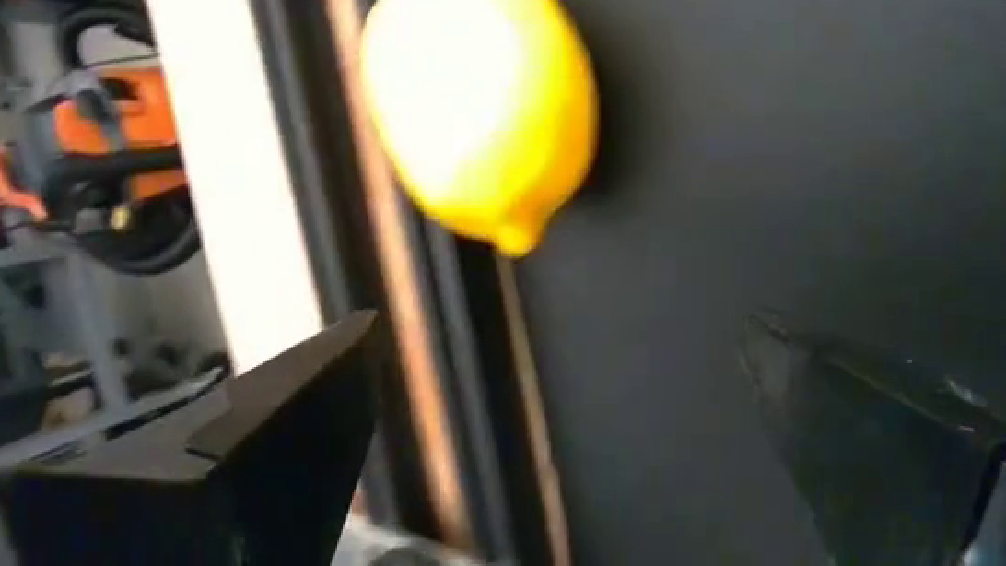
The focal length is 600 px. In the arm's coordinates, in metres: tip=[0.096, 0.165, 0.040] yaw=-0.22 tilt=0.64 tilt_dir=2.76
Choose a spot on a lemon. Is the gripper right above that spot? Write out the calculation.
Lemon: at (476, 96)
Where the gripper would land: (654, 282)
Gap right in the image: about -0.024 m
Gap up in the image: about 0.044 m
Image right, in the arm's axes = (cos(yaw), sin(yaw)) = (cos(-0.22), sin(-0.22)) = (0.976, -0.218)
Image up, in the arm's axes = (-sin(yaw), cos(yaw)) = (0.218, 0.976)
Move = gap right * image right + gap up * image up = -0.024 * (0.976, -0.218) + 0.044 * (0.218, 0.976) = (-0.014, 0.048) m
Target = tip + move = (0.096, 0.165) + (-0.014, 0.048) = (0.082, 0.213) m
Length of the move = sqrt((-0.014)^2 + 0.048^2) = 0.050 m
Lined up (within 0.02 m)? 0.050 >= 0.02, so no
